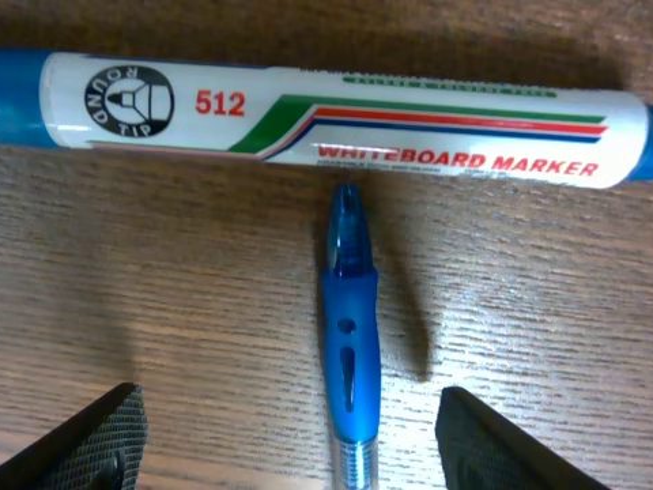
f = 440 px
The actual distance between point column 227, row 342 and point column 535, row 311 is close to 7 cm.
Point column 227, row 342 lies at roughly 10 cm from the camera.
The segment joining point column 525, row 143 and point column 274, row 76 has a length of 4 cm.
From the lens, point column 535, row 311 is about 10 cm away.
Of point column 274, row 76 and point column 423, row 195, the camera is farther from point column 423, row 195.
